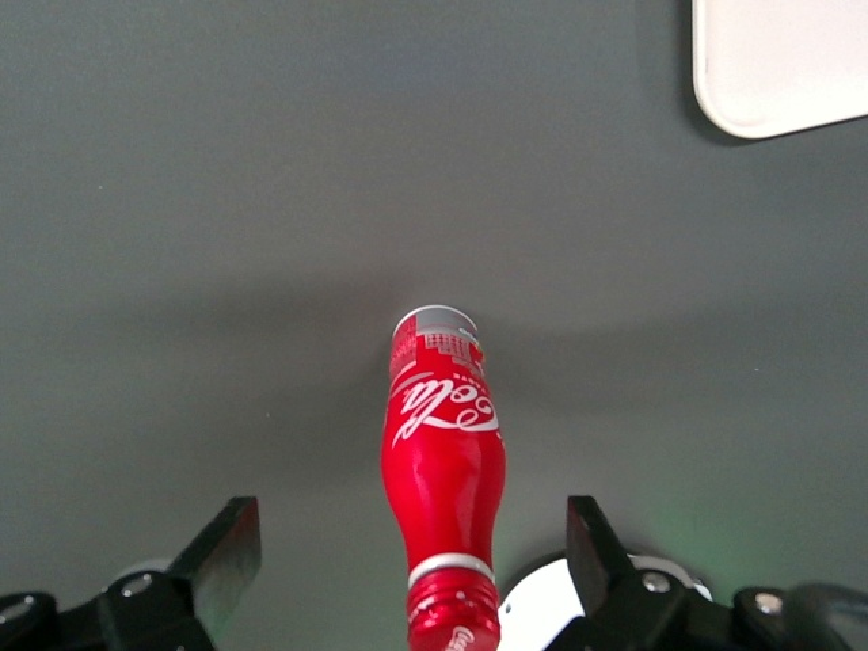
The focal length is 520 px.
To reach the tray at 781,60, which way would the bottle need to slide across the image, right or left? right
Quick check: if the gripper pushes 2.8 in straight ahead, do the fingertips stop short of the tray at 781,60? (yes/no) yes
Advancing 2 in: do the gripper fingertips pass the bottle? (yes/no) yes
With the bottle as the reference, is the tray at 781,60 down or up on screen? up
